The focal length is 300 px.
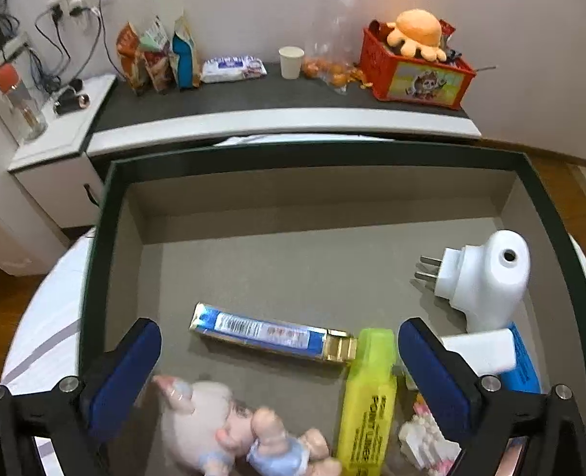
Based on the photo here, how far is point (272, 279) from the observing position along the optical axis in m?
0.171

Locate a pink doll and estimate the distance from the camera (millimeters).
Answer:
(231, 430), 92 millimeters

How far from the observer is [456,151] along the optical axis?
166 mm

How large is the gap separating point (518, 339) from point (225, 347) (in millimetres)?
183

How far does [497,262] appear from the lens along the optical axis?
0.416 ft

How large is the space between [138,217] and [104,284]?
0.179 ft

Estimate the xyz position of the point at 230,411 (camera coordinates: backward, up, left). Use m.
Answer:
(-0.097, -0.066, 0.023)

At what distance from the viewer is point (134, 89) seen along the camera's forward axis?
29.78 inches

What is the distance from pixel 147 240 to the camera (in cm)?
17.2

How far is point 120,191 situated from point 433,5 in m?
1.091

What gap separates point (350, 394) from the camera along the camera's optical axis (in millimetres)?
132

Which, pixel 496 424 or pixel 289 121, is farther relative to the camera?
pixel 289 121

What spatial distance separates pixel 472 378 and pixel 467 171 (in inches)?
6.17

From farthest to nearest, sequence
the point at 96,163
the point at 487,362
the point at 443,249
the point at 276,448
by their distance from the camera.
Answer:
the point at 96,163 > the point at 443,249 > the point at 487,362 > the point at 276,448

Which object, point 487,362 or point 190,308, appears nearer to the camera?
point 487,362

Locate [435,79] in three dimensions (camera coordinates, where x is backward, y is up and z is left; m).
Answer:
(-0.736, 0.477, -0.438)

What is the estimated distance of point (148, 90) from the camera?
2.509 ft

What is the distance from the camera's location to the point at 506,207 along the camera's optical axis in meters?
0.198
